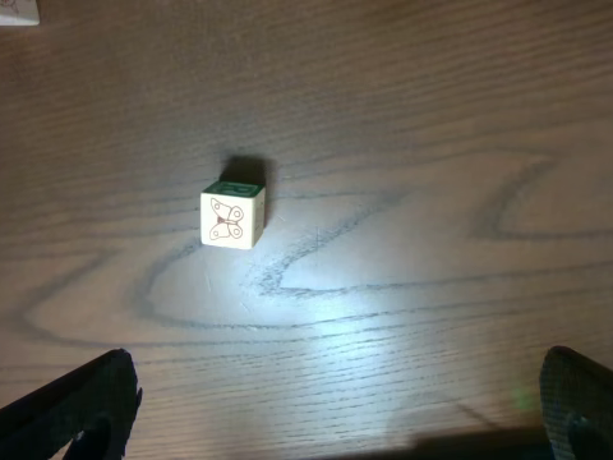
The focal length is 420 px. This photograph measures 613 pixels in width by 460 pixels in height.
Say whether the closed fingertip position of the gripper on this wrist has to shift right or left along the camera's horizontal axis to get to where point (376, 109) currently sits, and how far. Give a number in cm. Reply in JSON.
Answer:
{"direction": "right", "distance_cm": 3.4}

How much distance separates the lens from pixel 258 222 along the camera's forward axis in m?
0.243

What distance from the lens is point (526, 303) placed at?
0.257 meters

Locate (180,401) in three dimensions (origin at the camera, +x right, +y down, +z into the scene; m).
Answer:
(-0.095, 0.130, 0.319)

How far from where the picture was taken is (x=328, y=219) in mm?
255

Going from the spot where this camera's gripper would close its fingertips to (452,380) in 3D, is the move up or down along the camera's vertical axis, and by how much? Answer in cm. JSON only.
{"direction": "down", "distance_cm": 7.0}

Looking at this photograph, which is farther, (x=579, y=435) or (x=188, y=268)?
(x=188, y=268)

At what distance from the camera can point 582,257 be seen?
0.242 m

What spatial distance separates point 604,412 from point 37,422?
96 mm

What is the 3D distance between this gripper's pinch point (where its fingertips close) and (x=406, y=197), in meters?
0.168

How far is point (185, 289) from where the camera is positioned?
0.936 ft

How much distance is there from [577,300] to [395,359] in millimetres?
123

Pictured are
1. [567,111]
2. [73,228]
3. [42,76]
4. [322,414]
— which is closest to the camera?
[567,111]

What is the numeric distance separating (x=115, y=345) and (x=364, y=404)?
0.186 meters

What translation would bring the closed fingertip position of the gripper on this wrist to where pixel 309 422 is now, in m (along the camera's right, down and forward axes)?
(-0.003, 0.110, 0.216)

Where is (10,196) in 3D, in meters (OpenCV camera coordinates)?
(-0.191, -0.022, 0.278)

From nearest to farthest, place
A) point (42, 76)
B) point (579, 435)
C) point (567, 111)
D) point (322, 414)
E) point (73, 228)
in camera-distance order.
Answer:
1. point (579, 435)
2. point (567, 111)
3. point (42, 76)
4. point (73, 228)
5. point (322, 414)

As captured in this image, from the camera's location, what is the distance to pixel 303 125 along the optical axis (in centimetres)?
23.8

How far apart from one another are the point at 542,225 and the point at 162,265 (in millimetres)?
241

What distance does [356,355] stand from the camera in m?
0.286

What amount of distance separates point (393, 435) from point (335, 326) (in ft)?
0.335

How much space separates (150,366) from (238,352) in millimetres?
69

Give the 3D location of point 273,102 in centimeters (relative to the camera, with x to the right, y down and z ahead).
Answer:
(-1.8, -7.2, 23.6)

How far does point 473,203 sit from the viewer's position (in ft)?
0.788

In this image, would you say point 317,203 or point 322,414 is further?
point 322,414

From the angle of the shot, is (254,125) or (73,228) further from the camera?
(73,228)

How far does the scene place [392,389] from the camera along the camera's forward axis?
0.956ft
